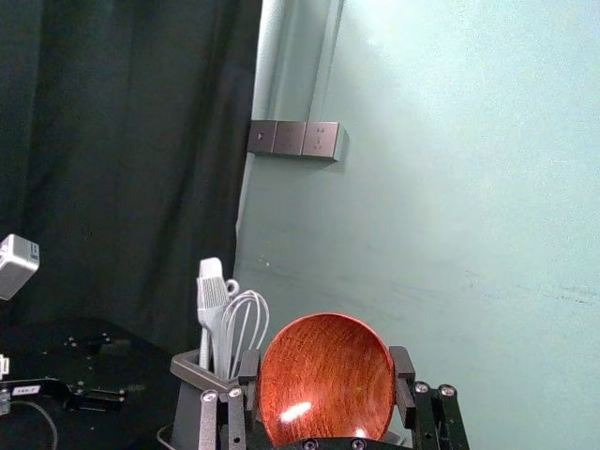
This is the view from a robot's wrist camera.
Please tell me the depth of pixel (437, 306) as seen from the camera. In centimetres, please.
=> 77.1
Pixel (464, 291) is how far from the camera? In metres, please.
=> 0.747
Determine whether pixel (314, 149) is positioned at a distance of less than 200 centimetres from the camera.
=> yes
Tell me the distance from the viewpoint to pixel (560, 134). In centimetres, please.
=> 68.1
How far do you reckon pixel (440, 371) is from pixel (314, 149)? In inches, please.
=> 22.1
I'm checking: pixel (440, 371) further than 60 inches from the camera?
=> no
